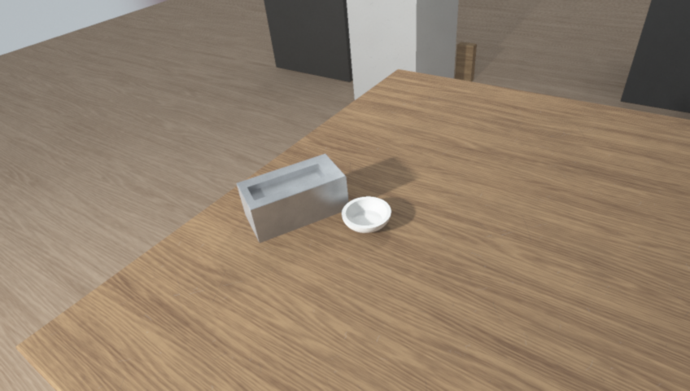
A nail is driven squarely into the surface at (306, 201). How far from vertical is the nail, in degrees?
90°.
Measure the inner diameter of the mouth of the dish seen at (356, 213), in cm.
4 cm.
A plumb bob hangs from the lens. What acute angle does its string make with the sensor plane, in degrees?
37°.
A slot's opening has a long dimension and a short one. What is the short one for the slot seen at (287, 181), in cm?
3 cm.
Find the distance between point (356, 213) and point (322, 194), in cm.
4 cm.
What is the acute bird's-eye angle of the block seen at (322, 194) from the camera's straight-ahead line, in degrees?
68°.
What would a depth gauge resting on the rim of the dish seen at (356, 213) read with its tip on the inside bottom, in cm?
1 cm.
